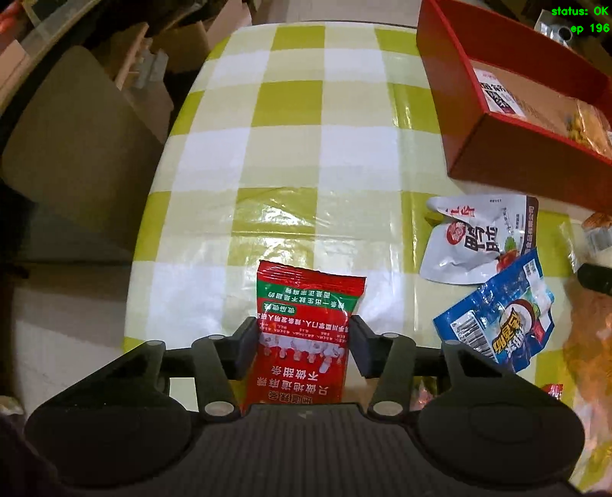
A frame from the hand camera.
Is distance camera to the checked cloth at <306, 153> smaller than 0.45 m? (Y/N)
Y
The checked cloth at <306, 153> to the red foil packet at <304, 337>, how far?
0.125 m
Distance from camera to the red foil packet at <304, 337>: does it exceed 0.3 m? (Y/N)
N
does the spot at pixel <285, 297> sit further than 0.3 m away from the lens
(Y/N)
N
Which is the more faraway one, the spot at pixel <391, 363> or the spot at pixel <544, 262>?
the spot at pixel <544, 262>
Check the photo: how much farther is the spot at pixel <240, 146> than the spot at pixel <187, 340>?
0.033 m
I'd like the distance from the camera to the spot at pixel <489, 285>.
0.151 m
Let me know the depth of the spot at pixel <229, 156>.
0.199 m
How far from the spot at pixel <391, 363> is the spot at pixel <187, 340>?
0.134 m
